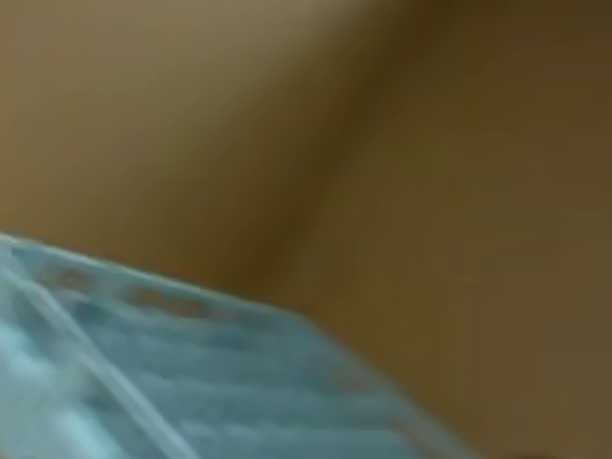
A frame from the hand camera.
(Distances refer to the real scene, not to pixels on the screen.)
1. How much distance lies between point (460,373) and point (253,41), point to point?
43.3 cm
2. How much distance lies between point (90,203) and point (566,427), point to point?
54.3 cm
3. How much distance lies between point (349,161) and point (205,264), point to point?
22.8 cm
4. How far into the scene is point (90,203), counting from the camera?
79.5 cm
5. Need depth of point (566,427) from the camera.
82.6 cm
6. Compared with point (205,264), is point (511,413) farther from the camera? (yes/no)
no
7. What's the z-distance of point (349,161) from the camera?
102.1 cm
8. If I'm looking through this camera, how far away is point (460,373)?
89.0 cm
